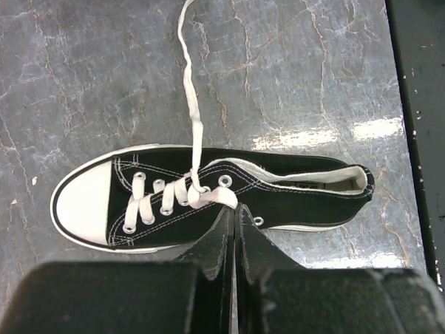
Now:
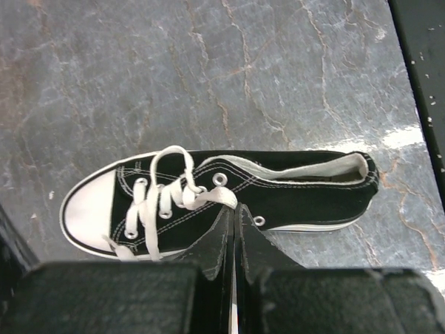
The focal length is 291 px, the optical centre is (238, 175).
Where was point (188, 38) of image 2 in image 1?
[188, 26]
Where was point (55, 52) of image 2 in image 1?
[38, 23]
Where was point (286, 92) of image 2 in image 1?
[286, 94]
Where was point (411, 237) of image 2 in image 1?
[389, 239]
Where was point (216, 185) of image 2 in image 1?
[220, 186]
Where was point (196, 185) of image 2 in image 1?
[201, 185]
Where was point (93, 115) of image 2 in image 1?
[83, 99]
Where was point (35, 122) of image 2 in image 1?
[15, 100]
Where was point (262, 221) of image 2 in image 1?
[260, 221]
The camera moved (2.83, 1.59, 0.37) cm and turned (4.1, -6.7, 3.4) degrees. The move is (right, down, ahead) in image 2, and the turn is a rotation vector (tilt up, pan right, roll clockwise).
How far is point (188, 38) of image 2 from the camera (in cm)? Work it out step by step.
Same point in image 1: (188, 26)
Lens distortion: small
With the camera's turn undone = (188, 26) rotated by (-4.1, 6.7, -3.4) degrees = (216, 55)
Shift in x = 216 − 188 = 28 px
Pixels from centre = 216 − 238 = -22 px
Depth = (focal length × move right − pixels from centre × move ahead) / shift = (291 × 2.83 − (-22) × 0.37) / 28 = (823.53 − (-8.14)) / 28 = 831.67 / 28 = 29.7 cm
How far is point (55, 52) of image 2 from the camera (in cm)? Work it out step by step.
Same point in image 1: (38, 23)
Lens distortion: small
With the camera's turn undone = (38, 23) rotated by (-4.1, 6.7, -3.4) degrees = (83, 68)
Shift in x = 83 − 55 = 28 px
Pixels from centre = 83 − 238 = -155 px
Depth = (focal length × move right − pixels from centre × move ahead) / shift = (291 × 2.83 − (-155) × 0.37) / 28 = (823.53 − (-57.35)) / 28 = 880.88 / 28 = 31.5 cm
